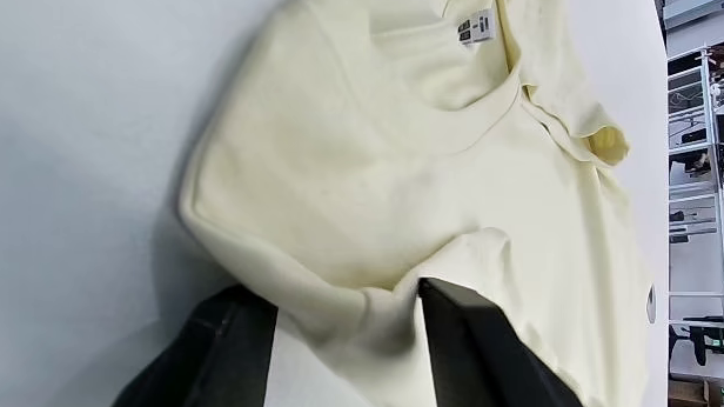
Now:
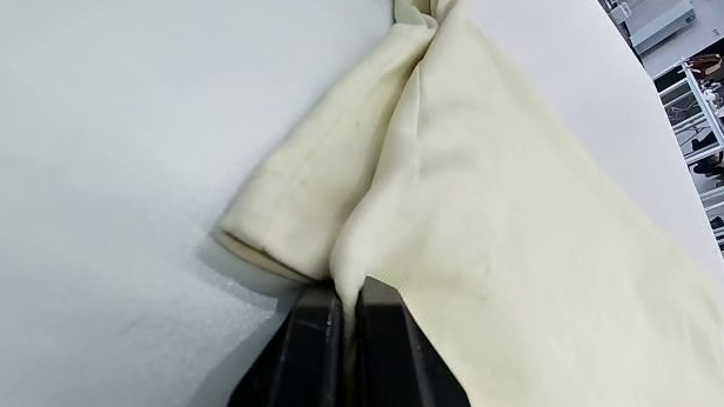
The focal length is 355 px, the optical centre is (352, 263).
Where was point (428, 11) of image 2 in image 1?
out of view
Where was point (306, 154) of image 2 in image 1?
[414, 7]
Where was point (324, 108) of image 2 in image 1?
out of view
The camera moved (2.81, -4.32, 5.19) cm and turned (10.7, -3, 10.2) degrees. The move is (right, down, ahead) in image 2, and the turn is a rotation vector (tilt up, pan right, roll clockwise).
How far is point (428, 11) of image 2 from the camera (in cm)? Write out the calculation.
Match in image 1: out of view, so can't triangulate
Depth ≈ 16.5 cm
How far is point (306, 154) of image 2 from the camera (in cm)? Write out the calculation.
Match in image 1: (414, 7)
Lens distortion: small
With the camera's turn undone = (414, 7) rotated by (-10.7, 3, -10.2) degrees = (389, 88)
Shift in x = 389 − 306 = 83 px
Pixels from centre = 389 − 352 = 37 px
Depth = (focal length × move right − pixels from centre × move ahead) ÷ shift = (355 × 2.81 − 37 × 5.19) ÷ 83 = (997.55 − 192.03) ÷ 83 = 805.52 ÷ 83 = 9.7 cm
